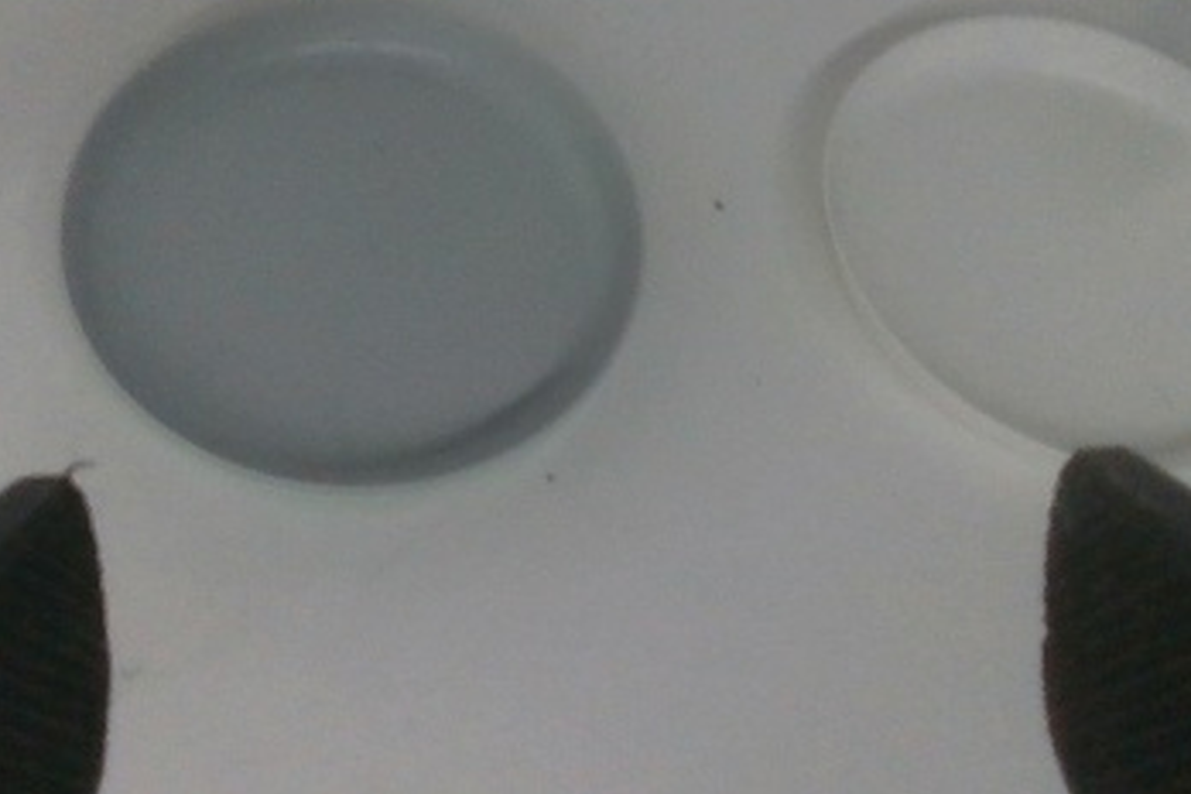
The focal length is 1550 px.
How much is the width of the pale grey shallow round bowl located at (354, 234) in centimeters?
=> 19.2 centimetres.
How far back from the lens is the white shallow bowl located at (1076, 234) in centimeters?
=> 57.4 centimetres.
